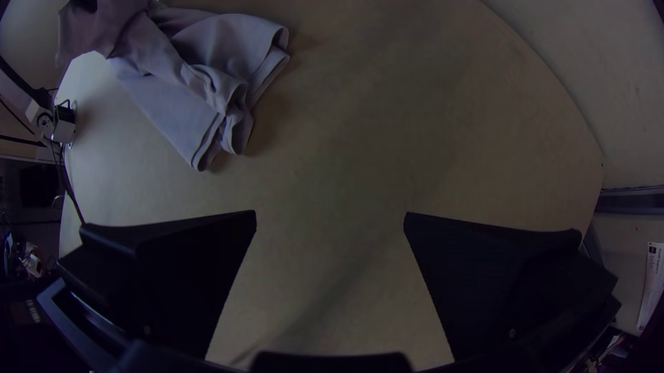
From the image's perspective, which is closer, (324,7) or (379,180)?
(379,180)

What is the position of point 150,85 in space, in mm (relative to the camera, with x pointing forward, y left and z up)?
(229, 231, 93)

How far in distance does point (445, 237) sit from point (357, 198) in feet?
0.54

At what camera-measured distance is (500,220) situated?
226 mm

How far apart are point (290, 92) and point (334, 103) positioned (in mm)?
51

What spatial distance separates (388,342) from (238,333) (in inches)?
7.59

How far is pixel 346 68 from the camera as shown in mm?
253

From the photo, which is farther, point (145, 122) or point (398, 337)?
point (145, 122)

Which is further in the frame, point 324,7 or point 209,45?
point 324,7

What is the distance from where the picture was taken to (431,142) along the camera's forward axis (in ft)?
0.79

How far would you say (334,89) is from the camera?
0.25 meters

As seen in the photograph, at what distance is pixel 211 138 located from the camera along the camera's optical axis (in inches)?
9.04

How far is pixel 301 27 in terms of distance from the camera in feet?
0.86

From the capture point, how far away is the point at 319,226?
0.786ft

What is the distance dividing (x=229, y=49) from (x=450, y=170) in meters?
0.29

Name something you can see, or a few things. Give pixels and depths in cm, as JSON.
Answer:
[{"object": "t-shirt", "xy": [186, 82], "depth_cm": 20.9}]

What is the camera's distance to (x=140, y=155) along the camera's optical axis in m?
0.26

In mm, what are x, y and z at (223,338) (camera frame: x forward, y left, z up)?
(233, 148, -251)
